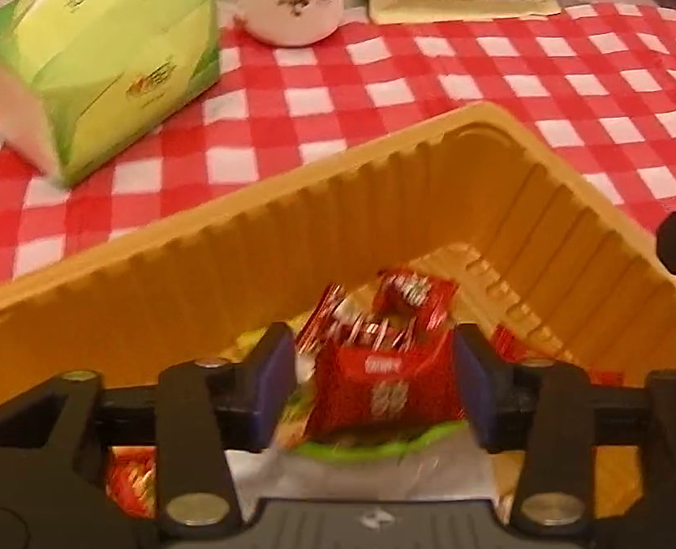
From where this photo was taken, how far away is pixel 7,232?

0.304 metres

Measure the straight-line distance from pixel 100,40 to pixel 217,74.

0.101 metres

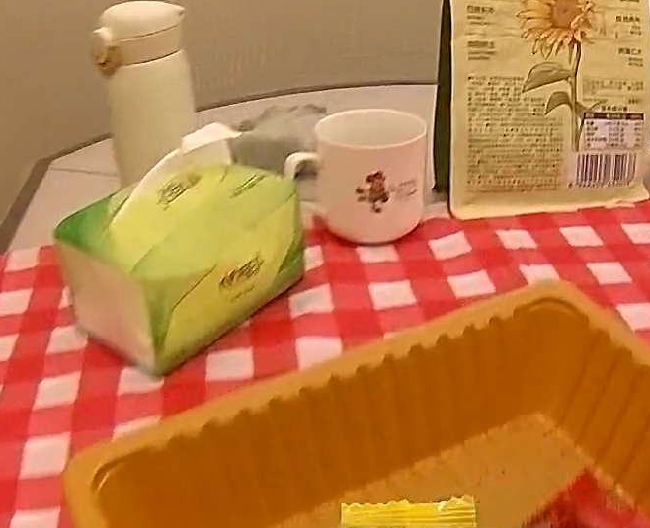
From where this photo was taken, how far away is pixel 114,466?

0.299 metres

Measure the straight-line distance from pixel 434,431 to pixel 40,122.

1.104 metres

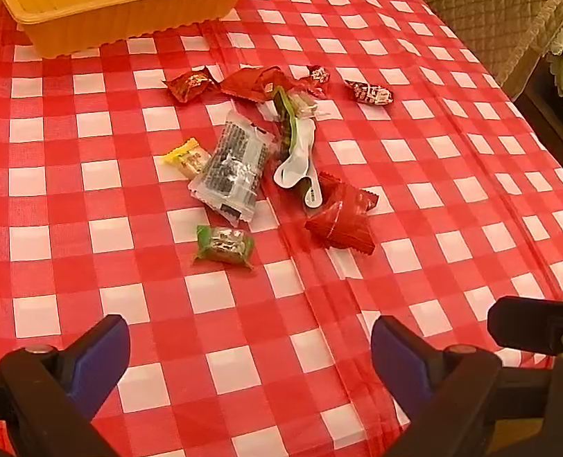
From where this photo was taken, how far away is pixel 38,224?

0.330 metres

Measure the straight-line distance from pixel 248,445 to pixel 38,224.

0.203 metres

